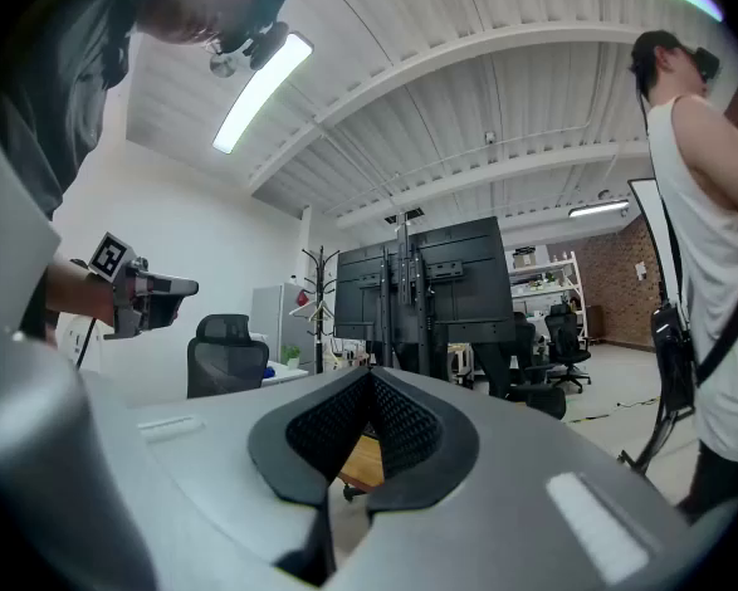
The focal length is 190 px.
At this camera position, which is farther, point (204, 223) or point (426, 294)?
point (204, 223)

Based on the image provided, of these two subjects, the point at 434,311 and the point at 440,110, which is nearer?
the point at 434,311

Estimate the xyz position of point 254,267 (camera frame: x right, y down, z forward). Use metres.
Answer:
(-1.408, -0.331, 2.122)

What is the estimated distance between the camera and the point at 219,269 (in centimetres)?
178.1

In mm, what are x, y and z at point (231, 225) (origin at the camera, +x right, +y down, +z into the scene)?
(-1654, -811, 1913)

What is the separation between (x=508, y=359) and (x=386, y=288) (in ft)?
4.27

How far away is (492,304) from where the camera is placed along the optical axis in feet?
2.70

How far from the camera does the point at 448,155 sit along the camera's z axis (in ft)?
5.76

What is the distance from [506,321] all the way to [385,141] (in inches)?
79.32

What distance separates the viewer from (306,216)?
2.69 meters

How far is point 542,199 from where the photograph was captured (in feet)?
7.07

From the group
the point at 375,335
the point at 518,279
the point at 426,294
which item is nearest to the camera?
the point at 426,294

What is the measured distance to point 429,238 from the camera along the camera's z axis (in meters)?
1.07

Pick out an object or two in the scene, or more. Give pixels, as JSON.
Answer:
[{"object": "table", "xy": [361, 462]}]

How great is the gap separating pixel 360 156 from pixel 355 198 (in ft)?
2.47

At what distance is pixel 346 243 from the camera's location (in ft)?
10.58

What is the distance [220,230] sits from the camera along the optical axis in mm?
1803

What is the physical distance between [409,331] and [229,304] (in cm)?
193.7
